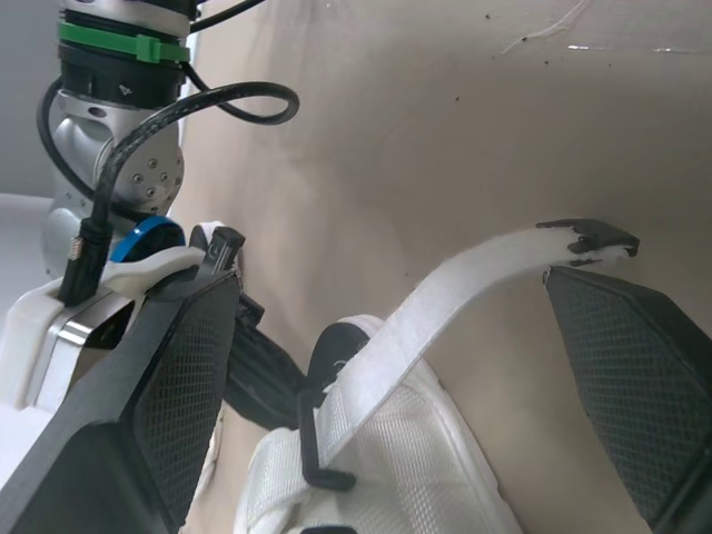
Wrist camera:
| camera proximity the spot at (108, 204) vs the strap at (467, 294) | The strap at (467, 294) |
| the spot at (600, 52)/the spot at (127, 52) closer to camera | The spot at (600, 52) |
| depth at the spot at (381, 146) | 20.3 centimetres |
| Euclidean the spot at (279, 393)–the strap at (467, 294) | 12.4 centimetres |
